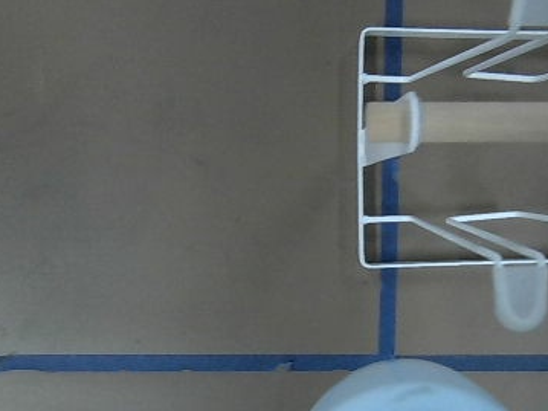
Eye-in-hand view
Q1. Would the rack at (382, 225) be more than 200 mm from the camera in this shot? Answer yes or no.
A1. Yes

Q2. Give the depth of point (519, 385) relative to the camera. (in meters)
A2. About 0.404 m

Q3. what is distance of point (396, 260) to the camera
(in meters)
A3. About 0.405 m

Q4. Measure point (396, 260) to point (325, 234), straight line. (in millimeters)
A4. About 43 mm

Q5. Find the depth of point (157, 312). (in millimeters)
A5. About 412 mm

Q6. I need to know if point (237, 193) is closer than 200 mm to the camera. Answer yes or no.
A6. No

